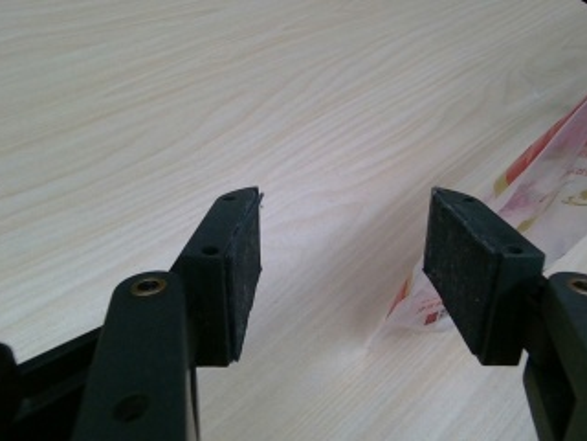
**Is the spot at pixel column 461, row 98 less than 0.5 meters from the camera?**
yes

**Who is nearer to the camera, the spot at pixel column 437, row 74 or the spot at pixel column 110, row 201?**
That would be the spot at pixel column 110, row 201.

**From where the camera sits, does the spot at pixel column 424, row 219 lie nearer than the spot at pixel column 98, row 388?**
no

